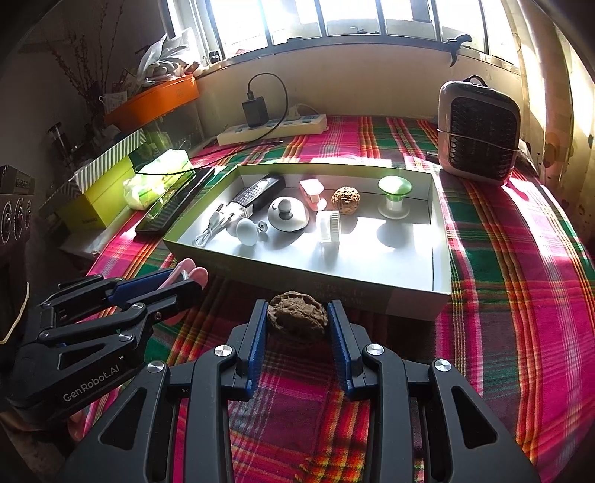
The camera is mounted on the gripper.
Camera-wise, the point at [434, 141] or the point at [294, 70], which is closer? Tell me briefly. The point at [434, 141] is the nearer one.
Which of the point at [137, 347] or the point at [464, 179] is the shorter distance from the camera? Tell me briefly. That would be the point at [137, 347].
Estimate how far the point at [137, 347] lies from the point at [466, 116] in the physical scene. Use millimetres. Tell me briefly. Roughly 356 millimetres.
